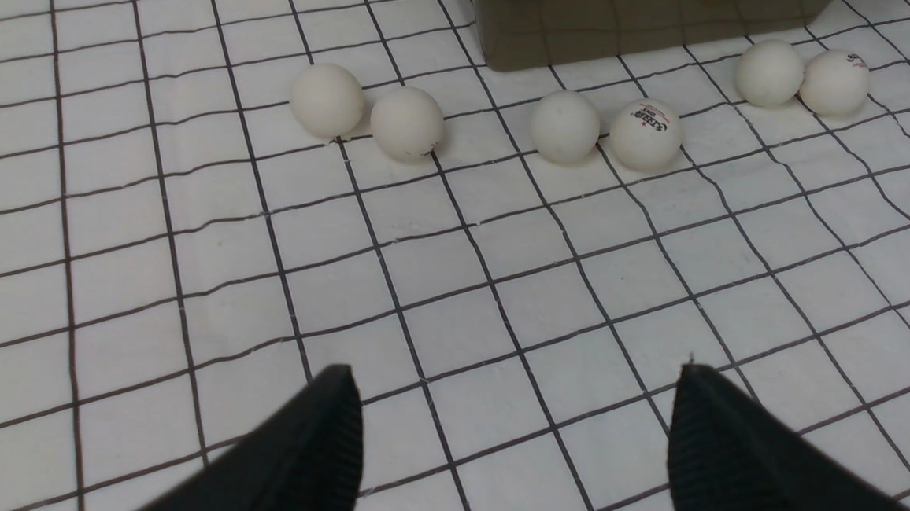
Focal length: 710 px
1. How wide is the plain ball at (327, 91) from the gripper's point of view? Reply in plain English.
The plain ball at (327, 91) is roughly 1.6 inches across.
2. What's the depth of the plain ball at (327, 91) in this frame? Reply in plain English.
In this image, the depth of the plain ball at (327, 91) is roughly 15.4 inches.
